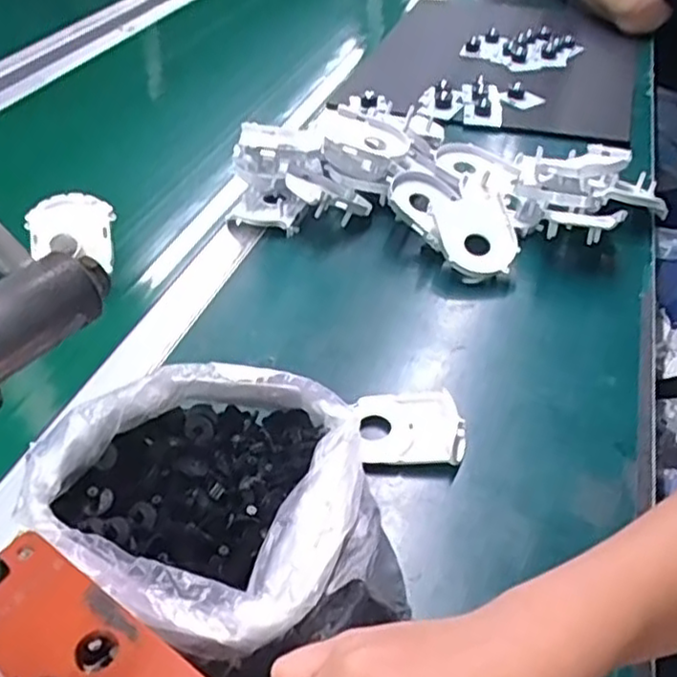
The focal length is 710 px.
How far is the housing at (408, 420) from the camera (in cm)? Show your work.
Edge pixels: (360, 422), (465, 422)
True size ≈ 7.1 cm
Apparent size = 465 − 360 = 105 px
Distance = focal length × true size / apparent size = 710 × 7.1 / 105 = 48.0 cm
